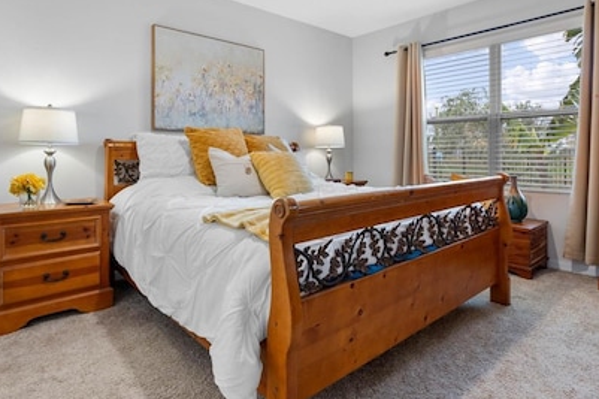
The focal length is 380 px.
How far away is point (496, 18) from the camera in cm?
350

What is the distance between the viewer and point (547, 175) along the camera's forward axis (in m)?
3.47

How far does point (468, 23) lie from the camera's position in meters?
3.67

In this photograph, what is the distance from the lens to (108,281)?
245cm

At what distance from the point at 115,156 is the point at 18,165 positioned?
2.00 feet

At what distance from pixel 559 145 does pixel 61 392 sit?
386cm

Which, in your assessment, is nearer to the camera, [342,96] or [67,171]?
[67,171]

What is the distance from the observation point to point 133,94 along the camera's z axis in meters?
2.90

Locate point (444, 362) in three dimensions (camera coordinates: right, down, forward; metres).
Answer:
(0.67, 0.74, 1.94)

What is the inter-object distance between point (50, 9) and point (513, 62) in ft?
12.7

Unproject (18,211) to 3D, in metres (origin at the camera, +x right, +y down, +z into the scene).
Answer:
(-1.56, 0.06, 2.06)

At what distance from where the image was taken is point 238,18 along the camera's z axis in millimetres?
3460

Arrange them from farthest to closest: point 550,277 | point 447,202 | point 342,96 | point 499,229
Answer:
point 342,96
point 550,277
point 499,229
point 447,202

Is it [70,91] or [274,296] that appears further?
[70,91]

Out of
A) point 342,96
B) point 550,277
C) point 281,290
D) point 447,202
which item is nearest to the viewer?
point 281,290

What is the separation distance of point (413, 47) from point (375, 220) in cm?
308

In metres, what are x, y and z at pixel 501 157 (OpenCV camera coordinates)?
(1.90, -0.42, 3.73)

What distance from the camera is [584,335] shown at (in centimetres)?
223

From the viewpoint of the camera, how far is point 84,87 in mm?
2654

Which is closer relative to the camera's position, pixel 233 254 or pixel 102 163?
pixel 233 254

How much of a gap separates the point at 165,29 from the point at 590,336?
3.47 metres

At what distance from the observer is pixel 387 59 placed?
14.3 ft

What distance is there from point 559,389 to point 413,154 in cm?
266
